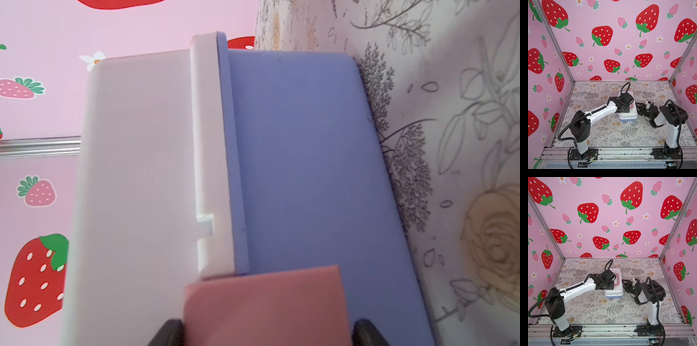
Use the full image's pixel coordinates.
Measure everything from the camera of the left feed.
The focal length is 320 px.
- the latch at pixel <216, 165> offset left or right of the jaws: Left 1.8 cm
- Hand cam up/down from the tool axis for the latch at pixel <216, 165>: Up
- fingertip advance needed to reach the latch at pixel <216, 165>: 4.2 cm
